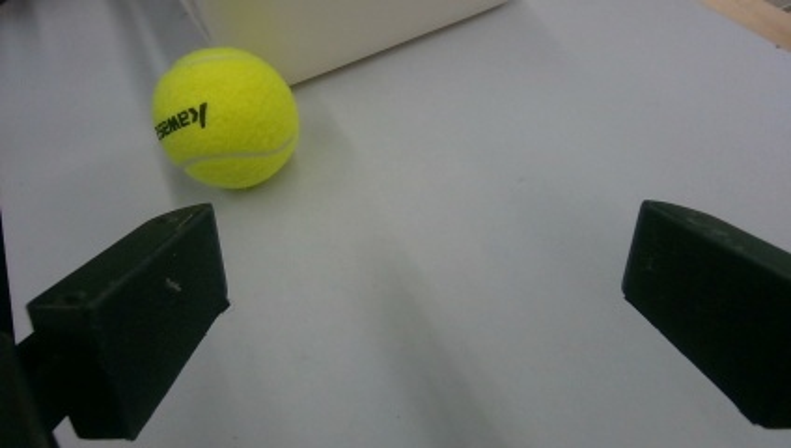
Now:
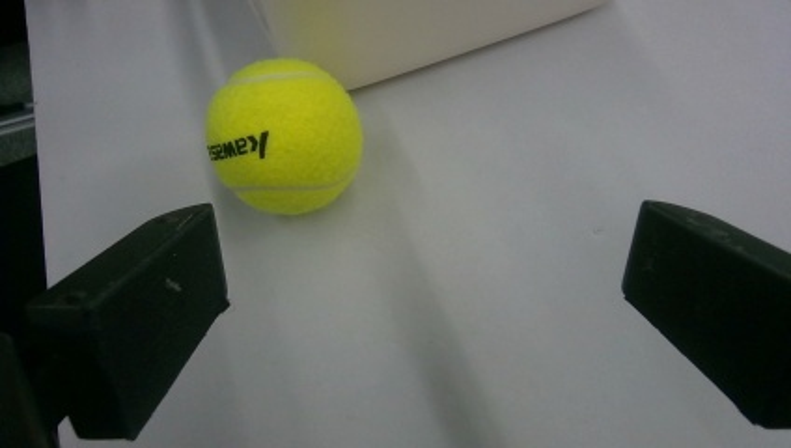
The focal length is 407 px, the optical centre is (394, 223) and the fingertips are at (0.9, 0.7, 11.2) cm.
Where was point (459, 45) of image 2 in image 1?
[384, 40]
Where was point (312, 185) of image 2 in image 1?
[252, 151]
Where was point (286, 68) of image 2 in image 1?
[220, 52]
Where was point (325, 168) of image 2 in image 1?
[262, 135]
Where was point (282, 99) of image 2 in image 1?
[217, 76]
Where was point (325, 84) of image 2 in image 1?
[256, 64]
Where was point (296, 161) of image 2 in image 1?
[234, 128]
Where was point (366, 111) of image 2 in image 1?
[305, 101]
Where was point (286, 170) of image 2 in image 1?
[226, 137]
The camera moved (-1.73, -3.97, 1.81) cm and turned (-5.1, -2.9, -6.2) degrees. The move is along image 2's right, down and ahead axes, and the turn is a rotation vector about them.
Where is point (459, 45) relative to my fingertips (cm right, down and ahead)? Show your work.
In image 1: (384, 40)
Lens distortion: small
Corrected for the turn = (384, 40) rotated by (5.1, 2.9, 6.2) degrees = (427, -5)
Parallax in y = -5 - 45 = -50 px
Pixels from centre = -5 - 223 = -228 px
Depth = (focal length · move down - pixels from centre · move ahead) / parallax = (407 · (-3.97) - (-228) · 1.81) / (-50) = (-1615.79 - (-412.68)) / (-50) = -1203.11 / (-50) = 24.1 cm
Right of the camera = (x - centre x) · depth / focal length = (459 - 394) · 24.1 / 407 = 3.8 cm
Down from the camera = (y - centre y) · depth / focal length = (45 - 223) · 24.1 / 407 = -10.5 cm
Offset = (right, down, depth) - fingertips = (3.8, -10.5, 24.1) - (0.9, 0.7, 11.2) = (2.9, -11.2, 12.9) cm
If I closed now, would that point be between the fingertips? no
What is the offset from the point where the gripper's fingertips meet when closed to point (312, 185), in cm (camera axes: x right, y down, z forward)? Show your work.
In image 1: (252, 151)
Lens distortion: small
Corrected for the turn = (252, 151) rotated by (5.1, 2.9, 6.2) degrees = (282, 100)
Parallax in y = 100 - 185 = -85 px
Pixels from centre = 100 - 223 = -123 px
Depth = (focal length · move down - pixels from centre · move ahead) / parallax = (407 · (-3.97) - (-123) · 1.81) / (-85) = (-1615.79 - (-222.63)) / (-85) = -1393.16 / (-85) = 16.4 cm
Right of the camera = (x - centre x) · depth / focal length = (312 - 394) · 16.4 / 407 = -3.3 cm
Down from the camera = (y - centre y) · depth / focal length = (185 - 223) · 16.4 / 407 = -1.5 cm
Offset = (right, down, depth) - fingertips = (-3.3, -1.5, 16.4) - (0.9, 0.7, 11.2) = (-4.2, -2.2, 5.2) cm
If I closed now, would that point be between the fingertips? no
